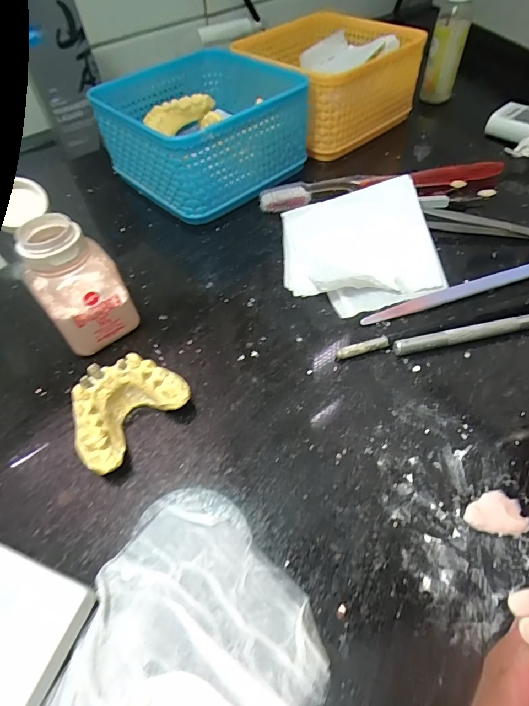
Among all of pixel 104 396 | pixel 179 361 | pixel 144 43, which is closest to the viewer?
pixel 104 396

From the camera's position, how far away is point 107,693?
133 millimetres

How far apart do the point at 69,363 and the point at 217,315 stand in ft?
0.288

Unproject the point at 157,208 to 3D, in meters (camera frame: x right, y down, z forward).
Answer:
(-0.085, -0.115, 0.312)

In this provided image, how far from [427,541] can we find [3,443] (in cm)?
20.2

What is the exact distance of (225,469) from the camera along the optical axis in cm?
18.0

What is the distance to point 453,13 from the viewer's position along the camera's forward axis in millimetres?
395

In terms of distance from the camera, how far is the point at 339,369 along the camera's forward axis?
0.688 feet

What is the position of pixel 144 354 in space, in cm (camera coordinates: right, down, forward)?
(-6.9, 0.1, 22.5)

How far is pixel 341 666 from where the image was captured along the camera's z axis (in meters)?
0.135

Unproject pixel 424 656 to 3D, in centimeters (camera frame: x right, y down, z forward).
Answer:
(5.5, 10.4, 13.5)

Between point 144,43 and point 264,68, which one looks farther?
point 144,43

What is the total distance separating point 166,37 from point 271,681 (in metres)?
0.532

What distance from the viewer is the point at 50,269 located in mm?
185

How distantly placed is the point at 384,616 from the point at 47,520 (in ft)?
0.469

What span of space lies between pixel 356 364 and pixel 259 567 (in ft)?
0.359

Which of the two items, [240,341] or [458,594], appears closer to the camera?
[458,594]

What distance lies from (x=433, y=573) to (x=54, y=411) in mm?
190

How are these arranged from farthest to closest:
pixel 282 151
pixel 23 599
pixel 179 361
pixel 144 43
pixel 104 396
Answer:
pixel 144 43
pixel 282 151
pixel 179 361
pixel 104 396
pixel 23 599

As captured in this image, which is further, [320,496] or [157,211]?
[157,211]

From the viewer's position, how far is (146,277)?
26.3 centimetres

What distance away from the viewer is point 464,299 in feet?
0.763

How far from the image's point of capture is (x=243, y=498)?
17.2 cm
